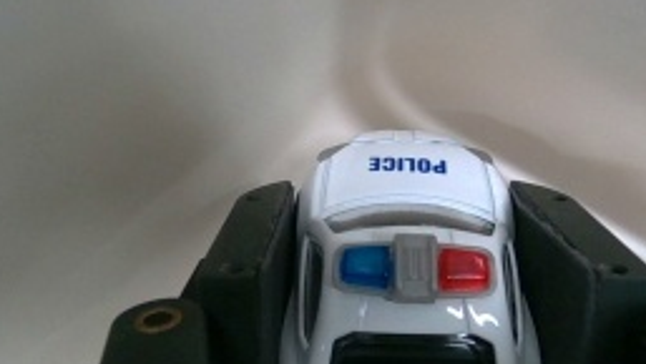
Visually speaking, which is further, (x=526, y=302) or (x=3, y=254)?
(x=3, y=254)

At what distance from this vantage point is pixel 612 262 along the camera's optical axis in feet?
0.224

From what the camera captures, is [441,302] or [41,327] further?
[41,327]

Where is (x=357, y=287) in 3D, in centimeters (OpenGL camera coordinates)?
(0.5, -1.5, -7.7)

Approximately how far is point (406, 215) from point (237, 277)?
28 millimetres

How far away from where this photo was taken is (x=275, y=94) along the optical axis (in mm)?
148

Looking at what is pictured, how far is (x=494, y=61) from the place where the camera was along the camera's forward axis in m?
0.137

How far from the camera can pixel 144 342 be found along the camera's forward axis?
0.063 m

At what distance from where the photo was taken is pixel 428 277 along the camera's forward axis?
75 millimetres

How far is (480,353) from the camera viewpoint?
7.3 centimetres

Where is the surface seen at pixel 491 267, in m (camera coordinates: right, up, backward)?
(0.025, -0.012, -0.078)

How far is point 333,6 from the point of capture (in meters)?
0.145

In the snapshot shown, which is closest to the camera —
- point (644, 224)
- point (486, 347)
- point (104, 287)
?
point (486, 347)

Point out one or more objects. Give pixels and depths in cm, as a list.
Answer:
- toy police car (406,272): 7.5 cm

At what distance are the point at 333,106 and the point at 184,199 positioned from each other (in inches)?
1.84

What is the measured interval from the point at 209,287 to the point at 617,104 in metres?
0.111

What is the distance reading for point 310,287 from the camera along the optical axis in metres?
0.082

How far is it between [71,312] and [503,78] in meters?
0.130
